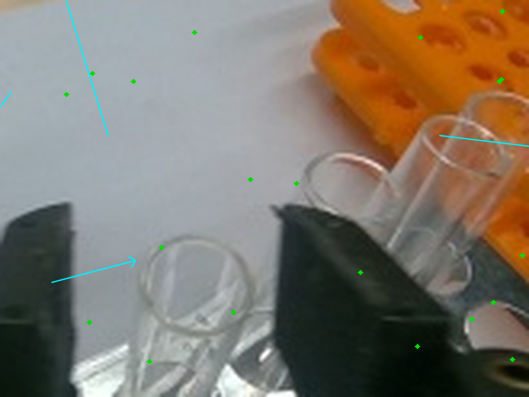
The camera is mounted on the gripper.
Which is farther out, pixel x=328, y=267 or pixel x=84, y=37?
pixel x=84, y=37
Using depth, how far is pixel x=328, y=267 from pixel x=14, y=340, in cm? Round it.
4 cm
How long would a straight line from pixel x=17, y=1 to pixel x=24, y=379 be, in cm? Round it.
29 cm
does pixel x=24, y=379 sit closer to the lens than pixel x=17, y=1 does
yes
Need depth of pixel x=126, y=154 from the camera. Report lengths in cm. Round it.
25 cm
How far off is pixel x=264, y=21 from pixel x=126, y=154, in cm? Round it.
11 cm
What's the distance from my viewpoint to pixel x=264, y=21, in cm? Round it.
33 cm
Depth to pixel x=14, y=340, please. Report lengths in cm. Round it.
7 cm
